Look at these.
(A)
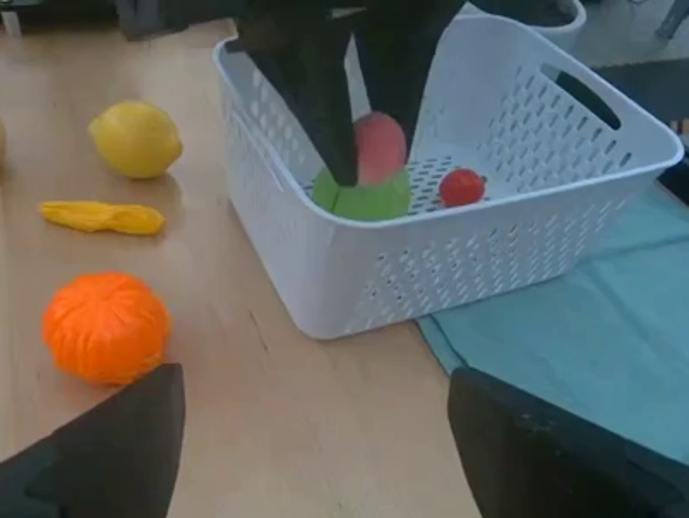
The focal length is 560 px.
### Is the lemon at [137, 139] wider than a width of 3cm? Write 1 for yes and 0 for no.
1

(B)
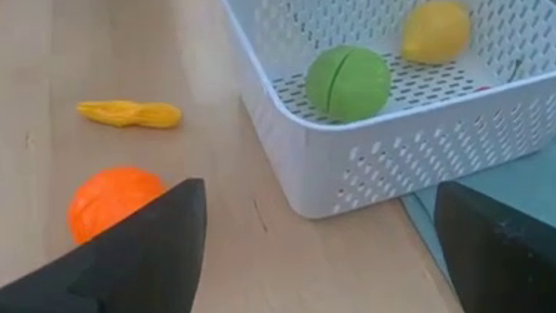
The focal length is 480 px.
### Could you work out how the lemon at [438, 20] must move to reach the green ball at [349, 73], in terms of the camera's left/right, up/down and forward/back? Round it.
Left: 7cm, down: 4cm, back: 4cm

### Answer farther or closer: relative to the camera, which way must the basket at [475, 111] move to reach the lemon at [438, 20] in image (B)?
Farther

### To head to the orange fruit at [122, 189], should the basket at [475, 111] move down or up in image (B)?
Down

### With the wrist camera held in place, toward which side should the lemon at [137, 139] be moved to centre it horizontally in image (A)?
Right

